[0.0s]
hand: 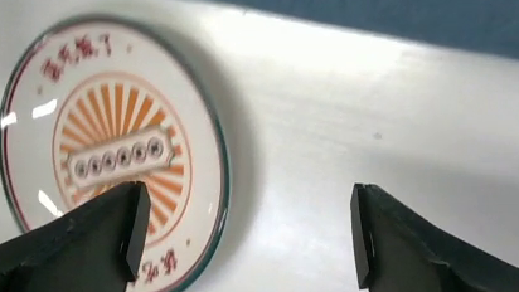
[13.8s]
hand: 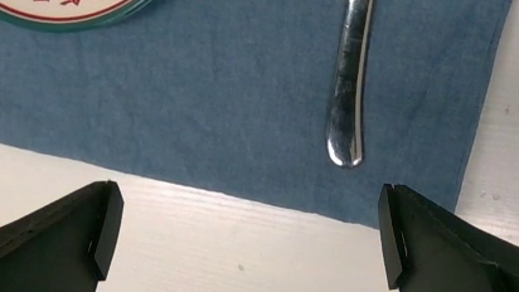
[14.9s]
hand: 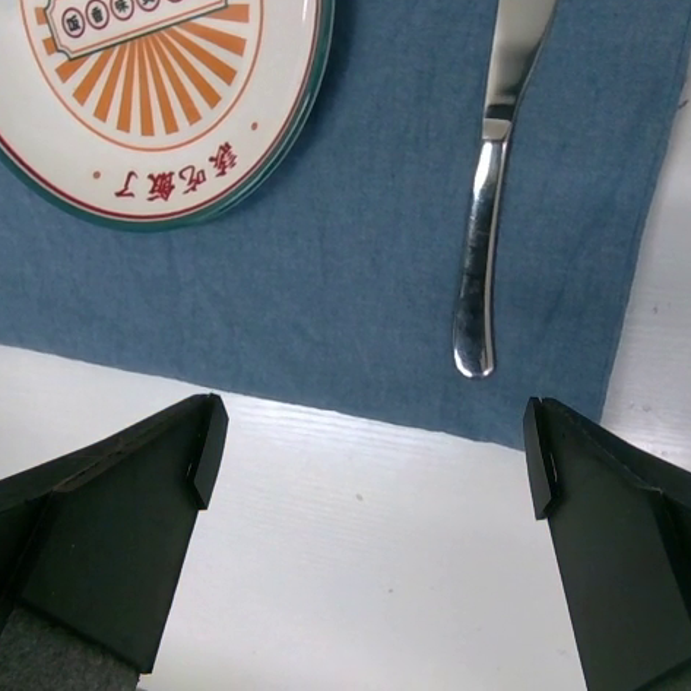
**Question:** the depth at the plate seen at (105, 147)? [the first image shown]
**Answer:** 351 millimetres

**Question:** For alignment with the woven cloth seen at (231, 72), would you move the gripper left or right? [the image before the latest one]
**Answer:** left

